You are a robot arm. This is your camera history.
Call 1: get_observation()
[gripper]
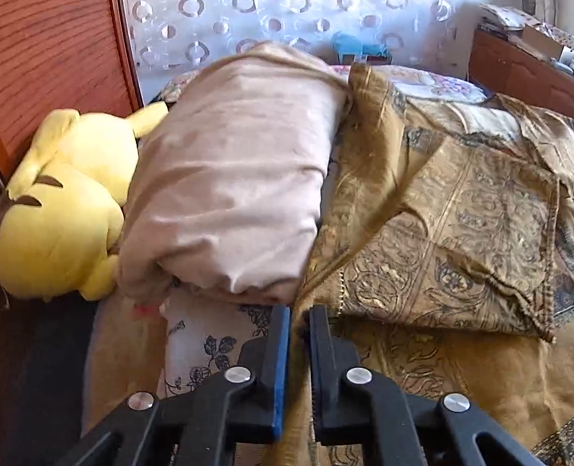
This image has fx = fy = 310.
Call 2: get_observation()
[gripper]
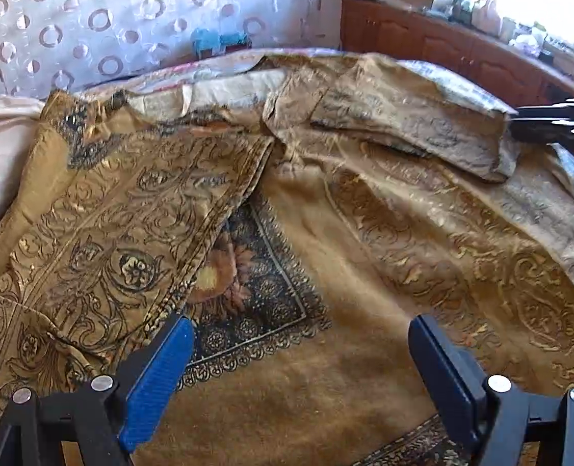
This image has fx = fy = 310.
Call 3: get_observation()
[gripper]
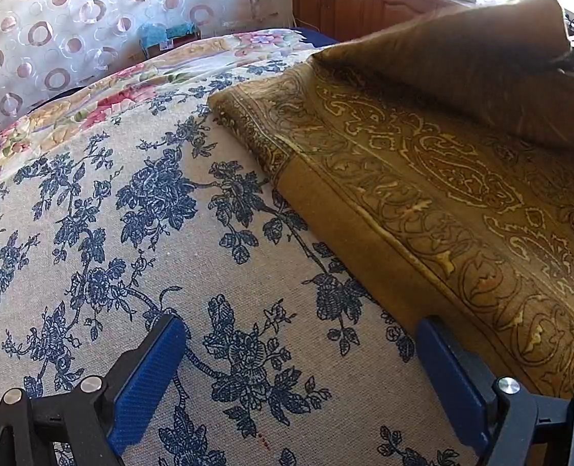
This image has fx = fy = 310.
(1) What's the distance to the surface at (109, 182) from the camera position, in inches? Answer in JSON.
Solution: {"result_in": 6.5}
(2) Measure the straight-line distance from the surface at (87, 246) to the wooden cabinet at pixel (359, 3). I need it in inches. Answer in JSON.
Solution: {"result_in": 66.8}
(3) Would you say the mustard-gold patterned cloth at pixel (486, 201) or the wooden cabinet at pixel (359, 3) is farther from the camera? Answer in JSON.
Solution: {"result": "wooden cabinet"}
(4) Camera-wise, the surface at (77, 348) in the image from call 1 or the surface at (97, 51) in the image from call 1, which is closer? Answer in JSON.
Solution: {"result": "surface at (77, 348) in the image from call 1"}
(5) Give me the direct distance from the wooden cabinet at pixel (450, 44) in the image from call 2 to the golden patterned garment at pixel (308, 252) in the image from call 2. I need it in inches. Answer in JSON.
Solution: {"result_in": 60.3}
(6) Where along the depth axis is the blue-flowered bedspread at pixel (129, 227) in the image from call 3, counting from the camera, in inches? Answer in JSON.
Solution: {"result_in": 5.7}
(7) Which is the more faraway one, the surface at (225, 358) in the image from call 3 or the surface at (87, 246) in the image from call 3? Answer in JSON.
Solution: {"result": "surface at (87, 246) in the image from call 3"}
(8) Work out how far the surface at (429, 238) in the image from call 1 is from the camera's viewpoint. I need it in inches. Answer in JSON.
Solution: {"result_in": 6.2}
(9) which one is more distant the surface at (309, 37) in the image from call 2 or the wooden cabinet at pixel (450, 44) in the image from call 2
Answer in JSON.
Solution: {"result": "surface at (309, 37) in the image from call 2"}
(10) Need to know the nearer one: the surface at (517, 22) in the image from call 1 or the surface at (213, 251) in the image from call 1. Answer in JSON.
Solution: {"result": "surface at (213, 251) in the image from call 1"}
